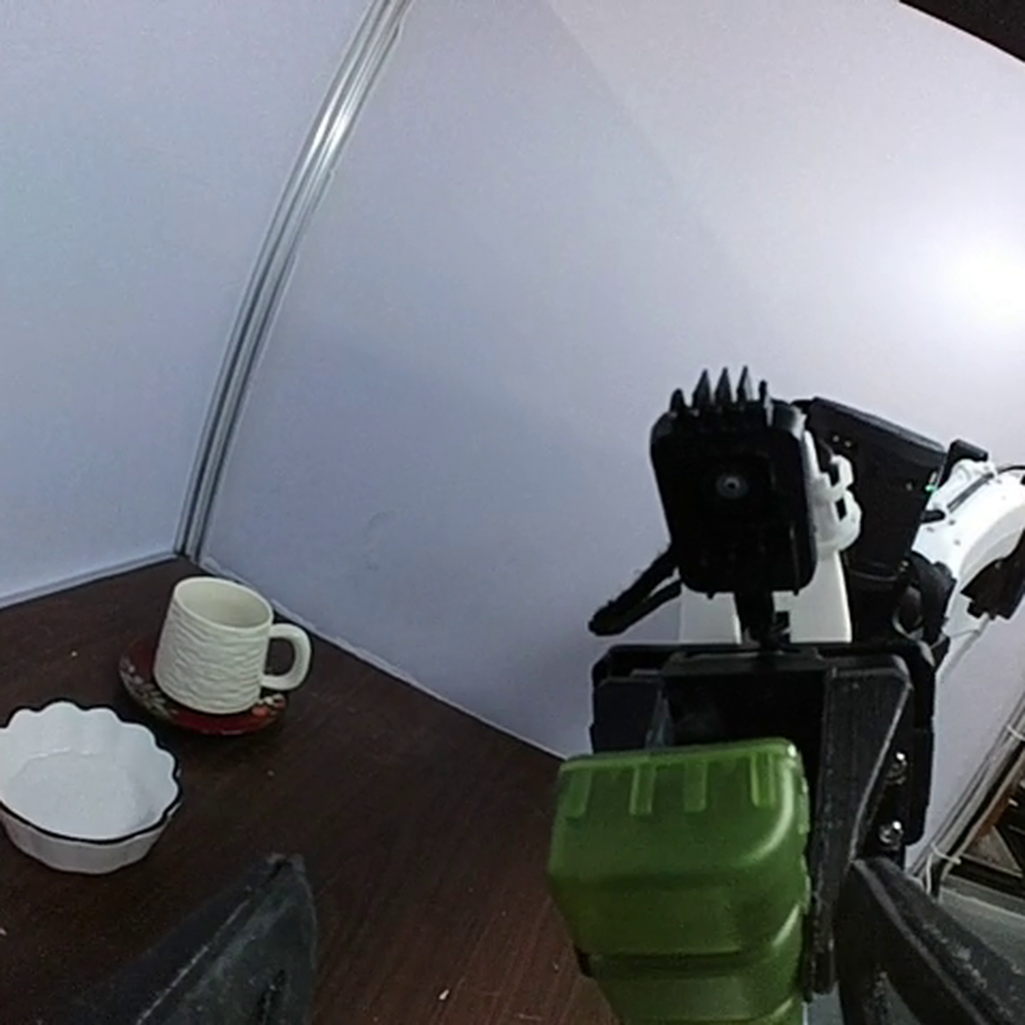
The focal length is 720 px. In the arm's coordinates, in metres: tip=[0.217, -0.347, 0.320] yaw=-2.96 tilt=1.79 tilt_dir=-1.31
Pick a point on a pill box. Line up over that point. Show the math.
Pill box: pixel (680, 876)
Spot straight below the gripper: (578, 907)
Gap right in the picture ~ 0.011 m
Gap up in the picture ~ -0.001 m
Picture right, in the arm's axes = (cos(yaw), sin(yaw)) = (cos(-2.96), sin(-2.96)) = (-0.984, -0.181)
Picture up, in the arm's axes = (-sin(yaw), cos(yaw)) = (0.181, -0.984)
Move = gap right * picture right + gap up * picture up = 0.011 * (-0.984, -0.181) + (-0.001) * (0.181, -0.984) = (-0.011, -0.001) m
Goal = tip + move = (0.217, -0.347) + (-0.011, -0.001) = (0.206, -0.348) m
Distance to move = sqrt((-0.011)**2 + (-0.001)**2) = 0.011 m
Lined up before the move (within 0.02 m)? 0.011 < 0.02, so yes
